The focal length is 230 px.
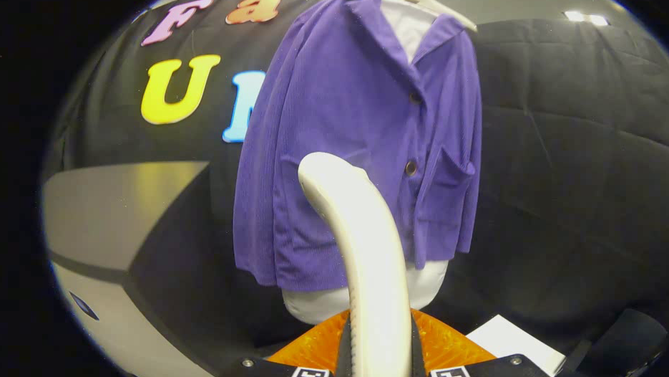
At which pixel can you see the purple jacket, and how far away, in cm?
(360, 137), 31.2 cm

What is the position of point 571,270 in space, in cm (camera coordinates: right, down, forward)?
(66.0, 25.3, 36.2)

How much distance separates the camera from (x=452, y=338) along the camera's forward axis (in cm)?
7.9

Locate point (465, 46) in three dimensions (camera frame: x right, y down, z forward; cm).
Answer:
(22.5, -32.5, 31.8)

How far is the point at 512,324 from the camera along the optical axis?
17.83 inches

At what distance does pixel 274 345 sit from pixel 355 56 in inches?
50.23

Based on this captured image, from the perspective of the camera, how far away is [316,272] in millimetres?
316

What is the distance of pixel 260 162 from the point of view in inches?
11.62

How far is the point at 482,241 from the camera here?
2.223 ft

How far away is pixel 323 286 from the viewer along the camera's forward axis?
1.052ft

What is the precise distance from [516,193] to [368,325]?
0.74 meters

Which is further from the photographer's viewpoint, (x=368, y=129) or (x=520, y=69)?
(x=520, y=69)

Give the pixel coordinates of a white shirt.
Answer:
(409, 24)

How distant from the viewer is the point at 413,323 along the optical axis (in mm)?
99

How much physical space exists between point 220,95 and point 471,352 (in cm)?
92.2

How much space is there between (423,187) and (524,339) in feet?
2.20

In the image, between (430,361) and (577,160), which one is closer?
(430,361)

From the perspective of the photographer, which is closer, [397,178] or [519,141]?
[397,178]

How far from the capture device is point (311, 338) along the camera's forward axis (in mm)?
93
